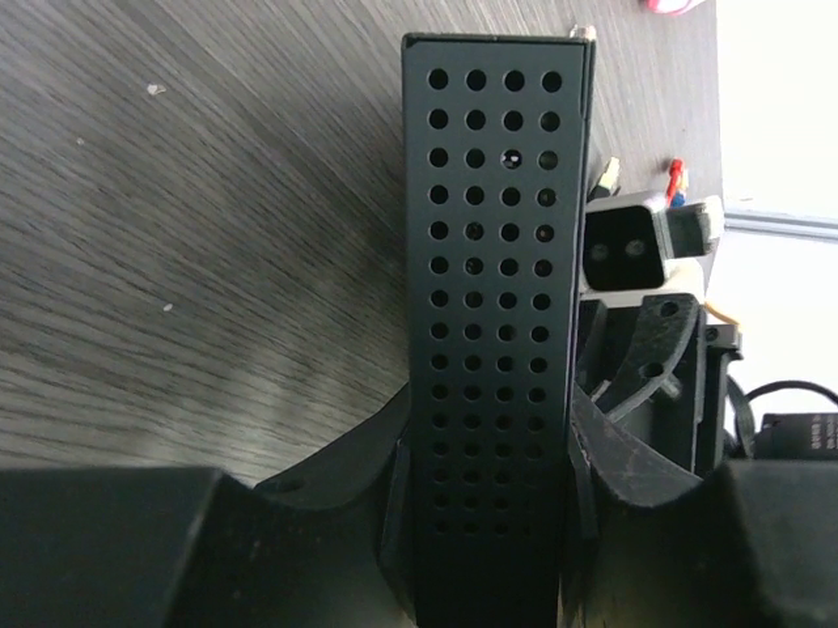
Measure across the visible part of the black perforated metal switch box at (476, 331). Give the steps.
True span ≈ 2.5 cm
Opposite edges: (410, 331), (572, 331)
Span in the image = 572 - 410 = 162 px
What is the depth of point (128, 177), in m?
0.113
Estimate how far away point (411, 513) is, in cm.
9.4
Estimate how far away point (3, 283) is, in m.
0.098
